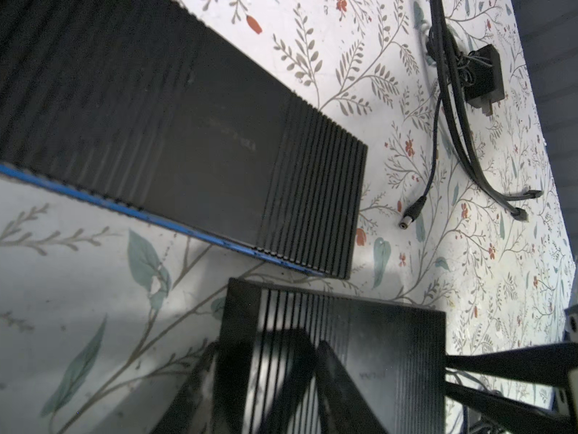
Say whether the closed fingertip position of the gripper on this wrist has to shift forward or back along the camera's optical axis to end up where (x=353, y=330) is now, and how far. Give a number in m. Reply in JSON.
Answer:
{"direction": "forward", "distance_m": 0.019}

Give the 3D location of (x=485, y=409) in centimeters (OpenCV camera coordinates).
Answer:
(11.4, 10.5, 15.3)

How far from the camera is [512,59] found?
430 millimetres

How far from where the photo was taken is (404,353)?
13.4cm

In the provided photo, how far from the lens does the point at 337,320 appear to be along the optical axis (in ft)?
0.354

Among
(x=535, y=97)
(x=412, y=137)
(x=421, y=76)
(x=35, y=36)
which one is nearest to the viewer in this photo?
(x=35, y=36)

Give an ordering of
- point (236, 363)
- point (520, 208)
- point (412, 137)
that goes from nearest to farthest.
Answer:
point (236, 363), point (412, 137), point (520, 208)

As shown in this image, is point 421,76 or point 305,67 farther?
point 421,76

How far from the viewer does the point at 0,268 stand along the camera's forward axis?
0.064m

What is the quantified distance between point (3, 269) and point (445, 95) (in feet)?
1.018

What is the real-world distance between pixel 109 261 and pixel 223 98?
6.8cm

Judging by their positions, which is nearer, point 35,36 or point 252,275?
point 35,36

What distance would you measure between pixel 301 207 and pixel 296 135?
1.14 inches

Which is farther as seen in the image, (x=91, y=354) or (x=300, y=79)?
(x=300, y=79)

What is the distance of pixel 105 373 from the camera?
0.077 metres

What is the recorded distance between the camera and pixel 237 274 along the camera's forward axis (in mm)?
110

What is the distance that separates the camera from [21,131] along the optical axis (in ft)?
0.180

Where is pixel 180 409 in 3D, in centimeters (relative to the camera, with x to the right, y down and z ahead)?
(-2.8, 4.7, 6.1)

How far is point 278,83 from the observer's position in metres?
0.102

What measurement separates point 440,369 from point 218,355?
136 mm

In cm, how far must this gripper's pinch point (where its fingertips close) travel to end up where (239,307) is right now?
2.0

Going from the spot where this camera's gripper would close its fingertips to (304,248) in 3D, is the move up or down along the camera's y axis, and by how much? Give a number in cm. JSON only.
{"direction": "up", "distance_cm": 3.9}

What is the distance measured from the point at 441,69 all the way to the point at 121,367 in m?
0.303

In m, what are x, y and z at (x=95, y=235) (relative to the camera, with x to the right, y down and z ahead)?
(-0.067, 0.006, 0.079)

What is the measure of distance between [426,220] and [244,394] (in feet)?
0.645

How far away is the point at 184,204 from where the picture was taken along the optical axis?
0.244 feet

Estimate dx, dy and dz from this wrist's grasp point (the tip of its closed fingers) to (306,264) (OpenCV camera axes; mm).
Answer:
(16, -33, 8)
